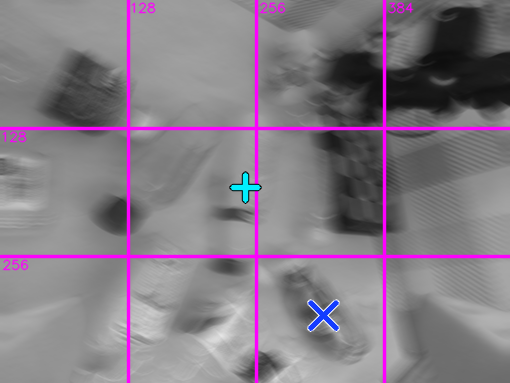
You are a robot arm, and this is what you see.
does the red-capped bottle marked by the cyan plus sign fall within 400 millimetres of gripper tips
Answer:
yes
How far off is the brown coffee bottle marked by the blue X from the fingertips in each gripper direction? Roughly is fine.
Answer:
The move is 95 millimetres right, 251 millimetres down and 228 millimetres forward.
